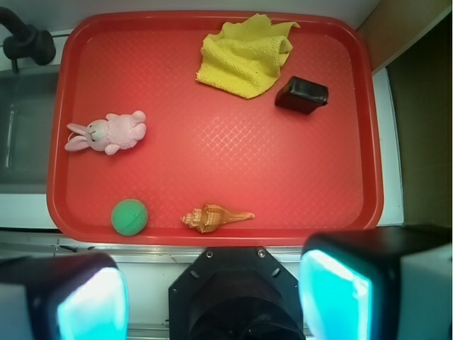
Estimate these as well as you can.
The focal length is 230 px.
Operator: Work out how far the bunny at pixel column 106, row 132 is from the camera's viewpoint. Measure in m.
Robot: About 0.260 m.
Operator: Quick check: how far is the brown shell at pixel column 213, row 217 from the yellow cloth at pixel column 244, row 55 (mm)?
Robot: About 205 mm.
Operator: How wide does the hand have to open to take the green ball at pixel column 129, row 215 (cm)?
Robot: About 3.9 cm.
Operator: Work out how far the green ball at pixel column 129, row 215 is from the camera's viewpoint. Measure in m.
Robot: About 0.252 m.
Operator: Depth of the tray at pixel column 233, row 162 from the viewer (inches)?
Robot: About 11.4 in.
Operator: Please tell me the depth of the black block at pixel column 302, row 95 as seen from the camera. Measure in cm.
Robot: About 26.5 cm.
